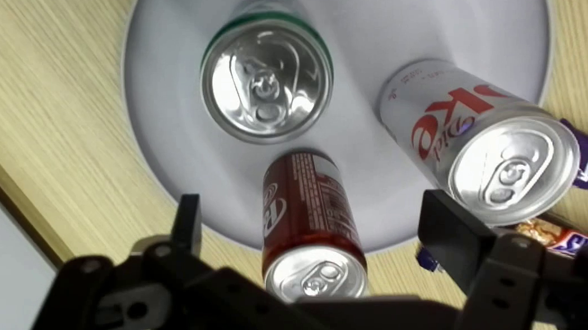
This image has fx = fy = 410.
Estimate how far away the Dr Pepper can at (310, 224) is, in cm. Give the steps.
Physical size ≈ 5.1 cm
Edges: (263, 228), (354, 222)
Apparent size = √((354 - 263)² + (228 - 222)²) = 91 px
Depth = focal length × physical size / apparent size = 410 × 5.1 / 91 = 23.0 cm
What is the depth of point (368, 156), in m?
0.294
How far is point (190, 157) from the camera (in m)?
0.302
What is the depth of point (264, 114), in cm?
18.1
